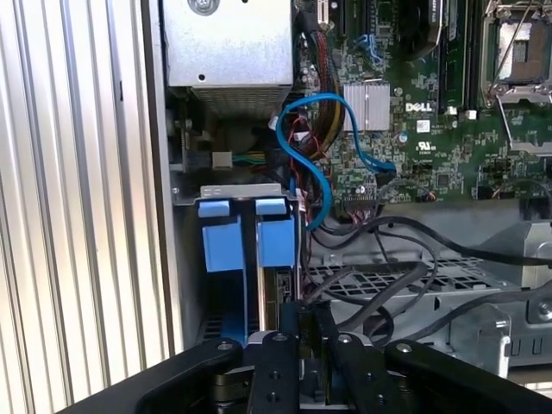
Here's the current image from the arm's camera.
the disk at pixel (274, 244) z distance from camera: 19.2 cm
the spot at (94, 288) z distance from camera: 33.3 cm
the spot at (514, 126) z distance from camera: 33.9 cm
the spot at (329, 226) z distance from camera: 34.0 cm
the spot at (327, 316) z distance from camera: 13.5 cm
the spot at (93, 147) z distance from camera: 31.8 cm
